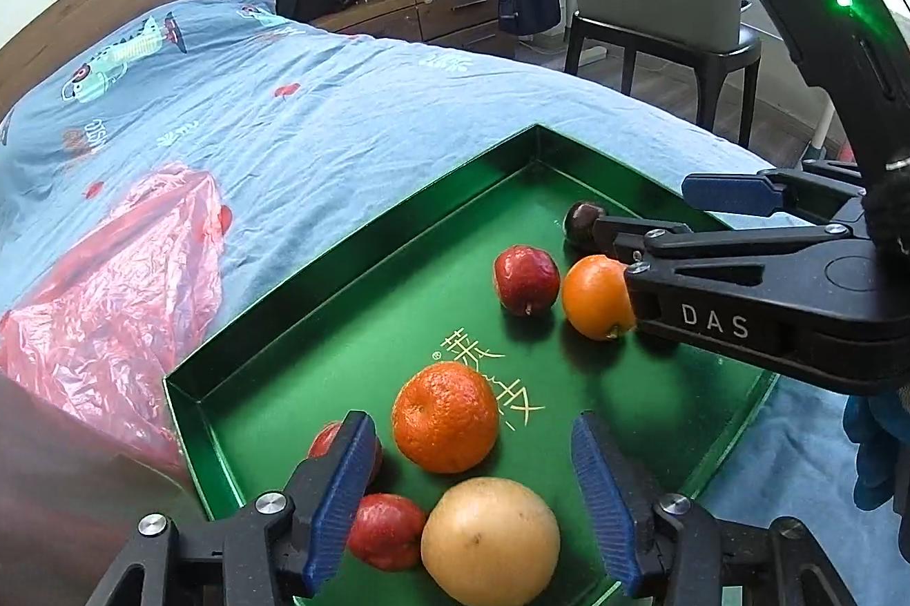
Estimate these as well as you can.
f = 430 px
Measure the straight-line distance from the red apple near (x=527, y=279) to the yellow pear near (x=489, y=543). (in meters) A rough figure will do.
Around 0.12 m
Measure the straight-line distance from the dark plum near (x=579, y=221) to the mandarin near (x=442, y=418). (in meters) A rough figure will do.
Around 0.14 m
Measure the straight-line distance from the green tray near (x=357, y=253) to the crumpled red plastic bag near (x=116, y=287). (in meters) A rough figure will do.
Around 0.25 m
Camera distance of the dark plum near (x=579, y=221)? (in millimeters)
Around 230 mm
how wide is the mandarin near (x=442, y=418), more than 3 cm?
Yep
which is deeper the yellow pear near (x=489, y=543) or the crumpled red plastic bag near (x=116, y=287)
The crumpled red plastic bag
